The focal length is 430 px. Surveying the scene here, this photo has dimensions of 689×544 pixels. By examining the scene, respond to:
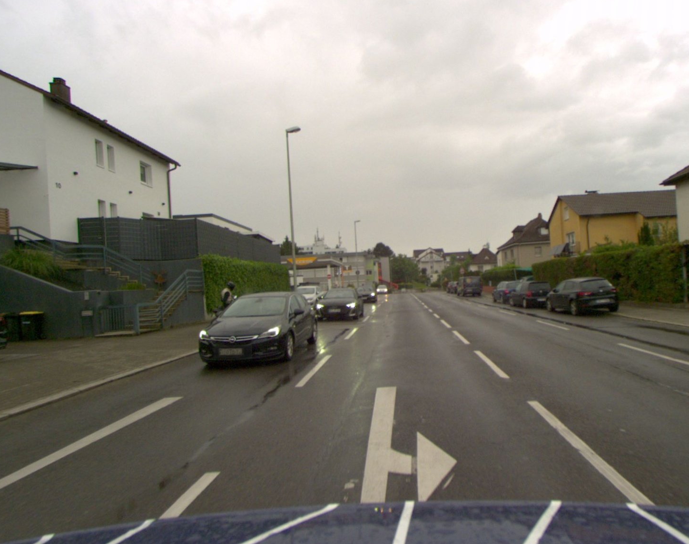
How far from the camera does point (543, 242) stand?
182 feet

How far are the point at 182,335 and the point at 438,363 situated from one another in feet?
34.3

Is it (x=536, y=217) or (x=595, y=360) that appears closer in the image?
(x=595, y=360)

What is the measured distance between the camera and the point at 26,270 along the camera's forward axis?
16.7 m

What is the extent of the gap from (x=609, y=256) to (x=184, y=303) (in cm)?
1907

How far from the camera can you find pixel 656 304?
50.9 feet

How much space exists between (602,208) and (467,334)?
1280 inches

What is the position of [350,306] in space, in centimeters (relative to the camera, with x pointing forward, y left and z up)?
(1899, -46, -155)

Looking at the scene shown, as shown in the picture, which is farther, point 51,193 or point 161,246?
point 161,246

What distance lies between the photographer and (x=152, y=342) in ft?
47.5

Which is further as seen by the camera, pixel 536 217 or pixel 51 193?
pixel 536 217

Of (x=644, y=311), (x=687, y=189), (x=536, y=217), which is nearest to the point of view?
(x=644, y=311)

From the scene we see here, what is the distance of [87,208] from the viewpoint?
69.9ft

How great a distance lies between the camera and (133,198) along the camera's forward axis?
2468cm

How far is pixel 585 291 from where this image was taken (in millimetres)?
15264

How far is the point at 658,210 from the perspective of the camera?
116 ft

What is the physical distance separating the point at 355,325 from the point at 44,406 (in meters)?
11.6

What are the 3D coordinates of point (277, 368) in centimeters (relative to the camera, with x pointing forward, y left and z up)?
(917, 127, -200)

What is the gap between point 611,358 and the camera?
7987 millimetres

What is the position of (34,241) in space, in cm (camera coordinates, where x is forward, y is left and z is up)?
(1924, 1185, 112)

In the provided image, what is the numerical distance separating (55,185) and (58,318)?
6608 millimetres

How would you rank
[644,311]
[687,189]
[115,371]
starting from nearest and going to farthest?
1. [115,371]
2. [644,311]
3. [687,189]

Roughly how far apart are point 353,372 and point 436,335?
213 inches
